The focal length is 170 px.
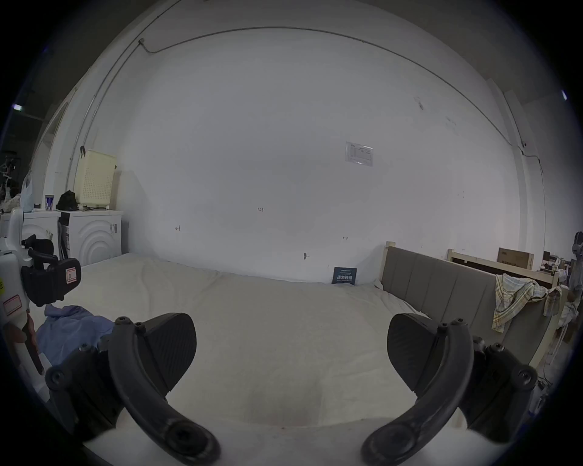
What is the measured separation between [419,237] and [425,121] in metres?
1.176

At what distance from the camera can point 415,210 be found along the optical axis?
119.1cm

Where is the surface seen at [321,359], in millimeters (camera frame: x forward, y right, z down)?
(427, 90, 379)

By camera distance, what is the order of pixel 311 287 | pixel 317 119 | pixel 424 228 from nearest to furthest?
pixel 311 287 < pixel 317 119 < pixel 424 228

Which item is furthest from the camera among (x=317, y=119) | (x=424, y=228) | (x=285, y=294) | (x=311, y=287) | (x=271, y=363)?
(x=424, y=228)

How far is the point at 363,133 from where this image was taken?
1137 millimetres

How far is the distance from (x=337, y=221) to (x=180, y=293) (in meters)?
1.046

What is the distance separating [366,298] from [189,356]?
100.4 cm

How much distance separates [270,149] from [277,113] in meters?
0.316

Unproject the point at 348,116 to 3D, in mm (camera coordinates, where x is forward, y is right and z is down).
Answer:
(1123, 451, -932)

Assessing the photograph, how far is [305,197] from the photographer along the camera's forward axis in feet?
3.803

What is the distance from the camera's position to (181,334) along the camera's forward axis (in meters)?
0.070

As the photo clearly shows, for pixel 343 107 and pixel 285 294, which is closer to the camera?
pixel 285 294

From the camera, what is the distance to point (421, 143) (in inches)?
45.33

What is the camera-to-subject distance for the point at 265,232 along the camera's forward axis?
1163 mm

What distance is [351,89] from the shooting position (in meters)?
1.100

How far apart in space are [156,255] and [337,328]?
4.692 feet

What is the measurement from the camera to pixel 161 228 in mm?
1137

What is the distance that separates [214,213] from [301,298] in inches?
32.39

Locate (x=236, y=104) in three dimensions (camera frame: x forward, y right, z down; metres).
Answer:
(1.088, -0.438, -1.033)

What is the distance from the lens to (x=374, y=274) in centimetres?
120.9

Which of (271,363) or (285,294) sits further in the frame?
(285,294)

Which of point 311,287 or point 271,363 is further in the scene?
point 311,287
